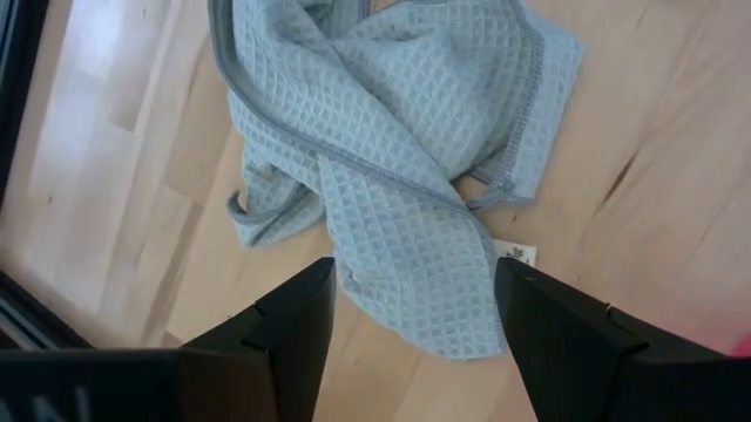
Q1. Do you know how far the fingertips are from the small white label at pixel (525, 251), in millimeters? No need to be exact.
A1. 126 mm

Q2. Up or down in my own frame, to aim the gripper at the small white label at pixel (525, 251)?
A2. down

